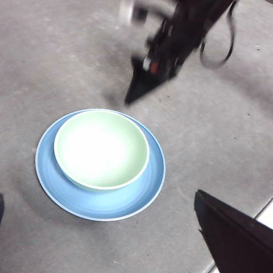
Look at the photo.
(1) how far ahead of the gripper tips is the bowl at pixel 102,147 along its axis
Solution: 29.6 centimeters
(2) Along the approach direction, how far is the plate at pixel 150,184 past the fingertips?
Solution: 24.3 centimeters
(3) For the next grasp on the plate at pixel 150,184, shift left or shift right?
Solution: right
